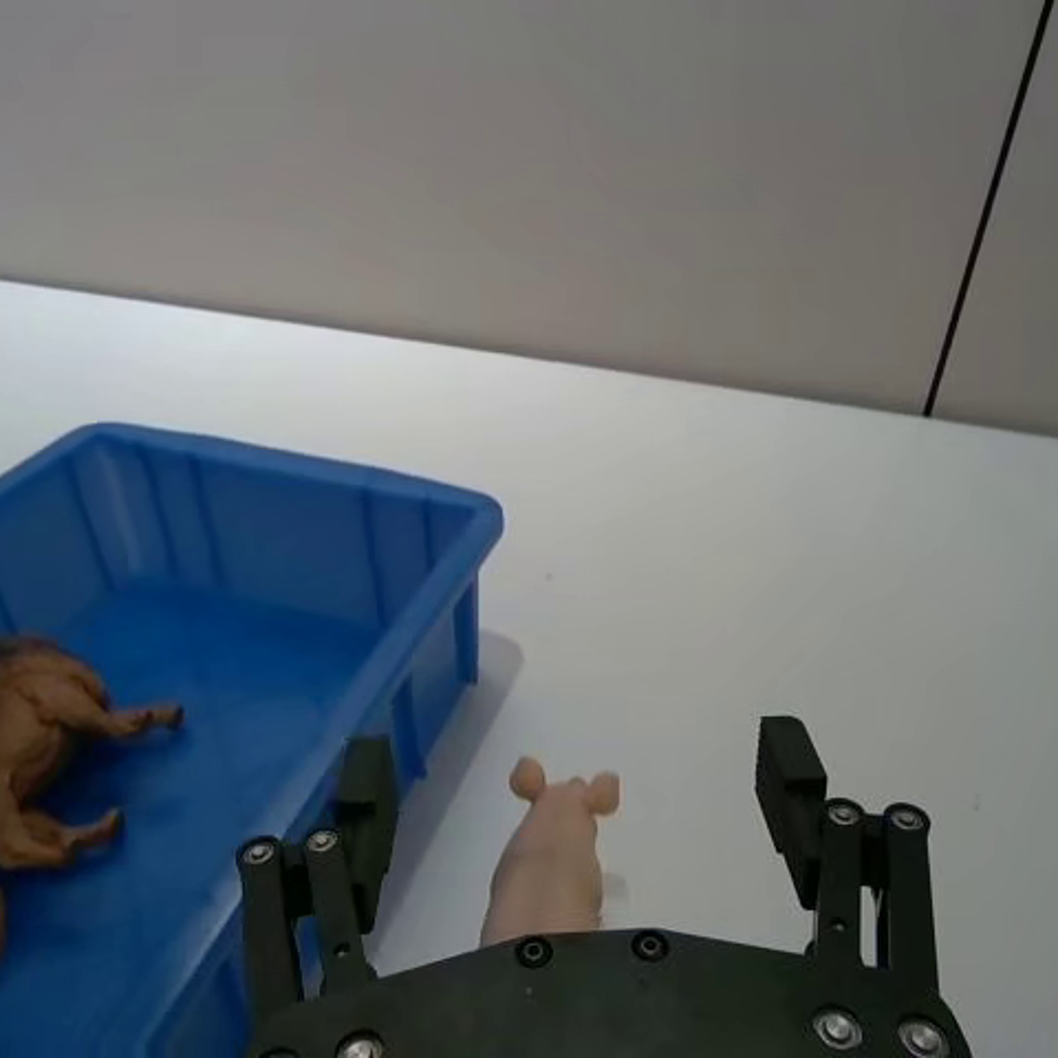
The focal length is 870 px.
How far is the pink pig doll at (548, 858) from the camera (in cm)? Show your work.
True size ≈ 2.6 cm
Opposite edges: (503, 850), (602, 869)
Size in the image = √((602 − 503)² + (869 − 850)²) = 101 px
Distance = focal length × true size ÷ size in the image = 870 × 2.6 ÷ 101 = 22.4 cm
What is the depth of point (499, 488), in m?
0.447
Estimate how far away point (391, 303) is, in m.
0.597
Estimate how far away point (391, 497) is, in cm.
31.3
